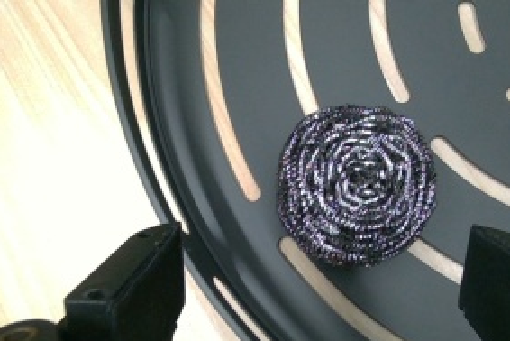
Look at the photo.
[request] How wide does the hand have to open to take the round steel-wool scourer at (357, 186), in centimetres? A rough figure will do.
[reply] 6 cm.
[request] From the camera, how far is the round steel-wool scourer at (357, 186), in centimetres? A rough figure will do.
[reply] 14 cm.
